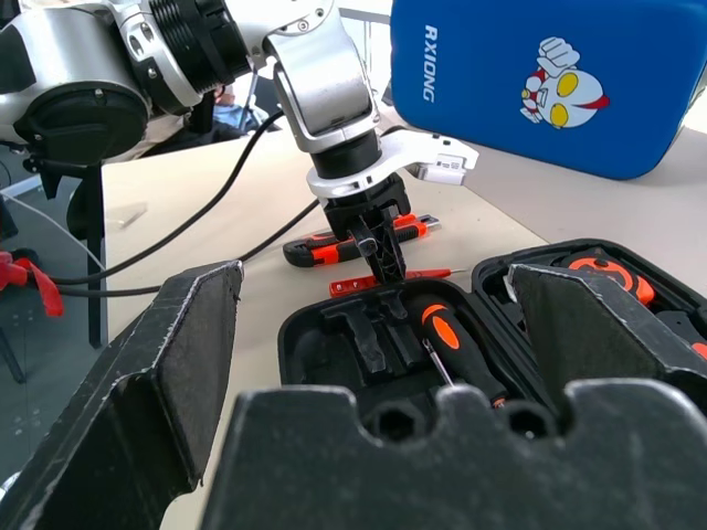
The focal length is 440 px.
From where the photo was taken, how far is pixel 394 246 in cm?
32.9

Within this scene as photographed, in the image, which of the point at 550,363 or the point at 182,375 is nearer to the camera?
the point at 182,375

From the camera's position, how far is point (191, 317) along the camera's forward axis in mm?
69

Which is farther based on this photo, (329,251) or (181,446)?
(329,251)

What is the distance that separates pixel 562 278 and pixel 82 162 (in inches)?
10.96

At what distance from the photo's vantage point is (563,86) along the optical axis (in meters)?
0.486

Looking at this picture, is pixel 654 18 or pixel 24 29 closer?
pixel 24 29

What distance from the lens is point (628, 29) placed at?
42.7cm

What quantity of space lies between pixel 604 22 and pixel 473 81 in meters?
0.151

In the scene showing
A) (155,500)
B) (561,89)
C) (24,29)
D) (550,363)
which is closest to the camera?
(155,500)

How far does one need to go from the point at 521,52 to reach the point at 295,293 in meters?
0.385

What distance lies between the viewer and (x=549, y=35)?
1.556ft

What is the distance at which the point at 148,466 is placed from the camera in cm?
6.0

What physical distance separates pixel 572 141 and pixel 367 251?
34.2 centimetres

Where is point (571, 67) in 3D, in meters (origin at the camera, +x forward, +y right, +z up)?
(0.473, 0.243, 0.214)

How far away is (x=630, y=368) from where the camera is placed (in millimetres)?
62

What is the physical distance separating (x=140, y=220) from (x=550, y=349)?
0.477 meters

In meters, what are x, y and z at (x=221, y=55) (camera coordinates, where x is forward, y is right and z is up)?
(0.249, -0.073, 0.119)

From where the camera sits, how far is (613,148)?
48.0cm

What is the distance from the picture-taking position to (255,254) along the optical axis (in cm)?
41.4

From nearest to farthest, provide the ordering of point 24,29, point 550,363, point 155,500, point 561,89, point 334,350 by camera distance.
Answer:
1. point 155,500
2. point 550,363
3. point 24,29
4. point 334,350
5. point 561,89

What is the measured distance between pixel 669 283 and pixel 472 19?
378mm

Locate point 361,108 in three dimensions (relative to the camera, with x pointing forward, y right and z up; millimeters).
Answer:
(266, 8, 95)
